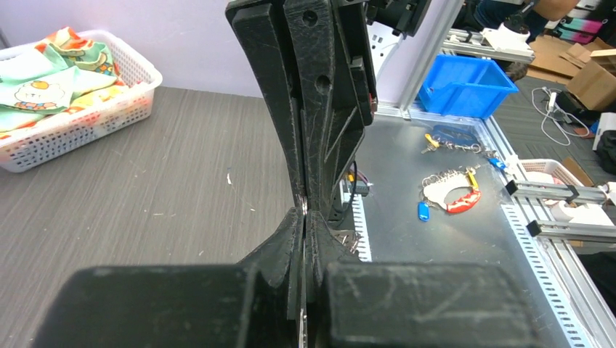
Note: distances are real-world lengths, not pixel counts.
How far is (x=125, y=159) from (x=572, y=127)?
325.0 cm

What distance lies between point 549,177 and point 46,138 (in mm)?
1941

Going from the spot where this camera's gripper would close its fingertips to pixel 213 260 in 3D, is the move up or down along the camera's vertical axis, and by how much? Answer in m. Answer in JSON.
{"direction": "down", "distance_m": 0.126}

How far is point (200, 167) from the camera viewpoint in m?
0.657

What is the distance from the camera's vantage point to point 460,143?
2.772ft

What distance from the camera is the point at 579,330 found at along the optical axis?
0.554 meters

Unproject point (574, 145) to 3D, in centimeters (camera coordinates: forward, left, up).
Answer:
(242.8, -209.0, 24.1)

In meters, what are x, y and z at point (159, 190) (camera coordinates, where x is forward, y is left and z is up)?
(0.605, 0.287, -0.028)

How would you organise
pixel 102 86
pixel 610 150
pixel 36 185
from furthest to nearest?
1. pixel 610 150
2. pixel 102 86
3. pixel 36 185

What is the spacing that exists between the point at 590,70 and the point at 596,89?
192mm

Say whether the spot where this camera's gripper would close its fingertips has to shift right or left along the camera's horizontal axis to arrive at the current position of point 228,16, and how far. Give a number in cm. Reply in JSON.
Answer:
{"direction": "left", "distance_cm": 3.9}

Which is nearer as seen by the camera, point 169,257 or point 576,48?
point 169,257

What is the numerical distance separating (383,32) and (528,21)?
1118mm

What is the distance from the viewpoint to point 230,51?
76.9cm

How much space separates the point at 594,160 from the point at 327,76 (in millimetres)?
3053

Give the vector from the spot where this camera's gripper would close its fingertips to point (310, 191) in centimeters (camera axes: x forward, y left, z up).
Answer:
(2.4, -0.4, 1.0)

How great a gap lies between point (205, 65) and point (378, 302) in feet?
2.822

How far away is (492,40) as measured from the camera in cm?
123.6

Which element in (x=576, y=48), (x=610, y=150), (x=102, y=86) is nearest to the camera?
(x=102, y=86)

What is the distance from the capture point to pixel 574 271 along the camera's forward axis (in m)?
0.635

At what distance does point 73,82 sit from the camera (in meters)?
0.649

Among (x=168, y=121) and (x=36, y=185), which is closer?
(x=36, y=185)

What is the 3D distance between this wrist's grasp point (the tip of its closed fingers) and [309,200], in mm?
25

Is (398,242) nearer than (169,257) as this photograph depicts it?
No

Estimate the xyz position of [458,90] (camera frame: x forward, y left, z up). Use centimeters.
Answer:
(84.8, -41.0, 23.2)

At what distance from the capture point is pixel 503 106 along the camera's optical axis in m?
2.650

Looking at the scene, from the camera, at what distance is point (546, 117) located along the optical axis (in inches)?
103.92
